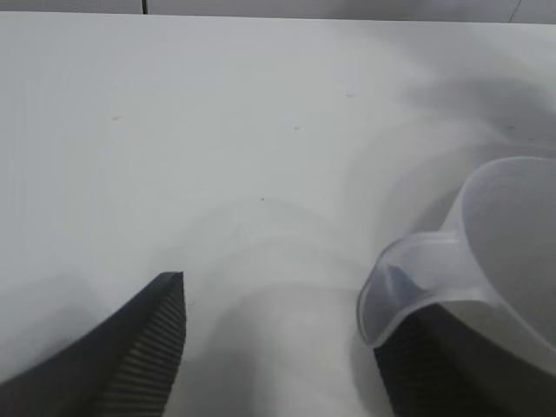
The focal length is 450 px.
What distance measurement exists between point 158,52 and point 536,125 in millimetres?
257

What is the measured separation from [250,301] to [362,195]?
0.086 metres

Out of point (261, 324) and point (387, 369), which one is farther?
point (261, 324)

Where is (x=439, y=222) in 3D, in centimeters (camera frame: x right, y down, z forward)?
(7.7, 1.3, 22.4)

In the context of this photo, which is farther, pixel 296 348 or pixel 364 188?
pixel 364 188

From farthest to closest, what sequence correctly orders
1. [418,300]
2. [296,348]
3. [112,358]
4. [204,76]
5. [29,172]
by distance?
[204,76], [29,172], [296,348], [418,300], [112,358]

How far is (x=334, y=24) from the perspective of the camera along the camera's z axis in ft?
1.205

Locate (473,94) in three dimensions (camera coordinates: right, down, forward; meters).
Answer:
(0.135, -0.073, 0.321)

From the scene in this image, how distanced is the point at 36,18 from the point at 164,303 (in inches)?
11.54

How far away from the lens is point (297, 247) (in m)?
0.202

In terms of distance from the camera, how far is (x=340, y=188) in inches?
9.19

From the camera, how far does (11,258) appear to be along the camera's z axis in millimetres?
180

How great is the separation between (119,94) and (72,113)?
0.030 meters

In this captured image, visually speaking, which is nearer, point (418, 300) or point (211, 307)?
point (418, 300)

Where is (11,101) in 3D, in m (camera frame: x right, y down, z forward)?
(-0.149, -0.052, 0.248)

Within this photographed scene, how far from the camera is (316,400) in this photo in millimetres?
156

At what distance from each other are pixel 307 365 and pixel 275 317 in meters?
0.022

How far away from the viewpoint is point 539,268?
202 mm

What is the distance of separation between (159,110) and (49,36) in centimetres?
10.7

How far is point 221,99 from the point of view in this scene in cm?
27.5

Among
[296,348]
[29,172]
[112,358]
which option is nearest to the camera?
[112,358]

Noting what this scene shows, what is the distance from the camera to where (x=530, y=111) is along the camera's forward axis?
31.3 centimetres

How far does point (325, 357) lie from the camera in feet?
0.550
